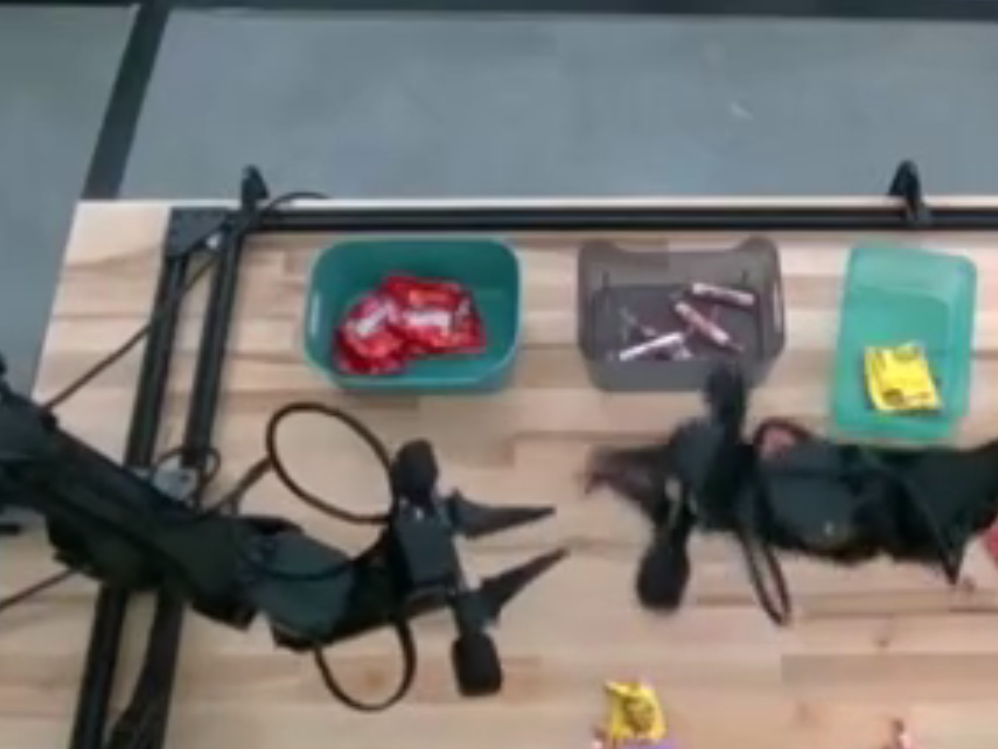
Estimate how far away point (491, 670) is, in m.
0.778
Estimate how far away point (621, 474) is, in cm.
83.5
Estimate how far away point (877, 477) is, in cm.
71.3
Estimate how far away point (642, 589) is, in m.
0.783
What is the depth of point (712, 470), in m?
0.749
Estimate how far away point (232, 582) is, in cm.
78.7
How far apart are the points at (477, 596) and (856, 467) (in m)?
0.287
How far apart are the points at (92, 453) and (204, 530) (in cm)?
9.5
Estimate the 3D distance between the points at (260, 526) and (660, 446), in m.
0.299
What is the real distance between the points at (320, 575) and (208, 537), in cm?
11.0
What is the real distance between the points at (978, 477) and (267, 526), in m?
0.499
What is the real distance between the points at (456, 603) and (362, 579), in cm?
7.1
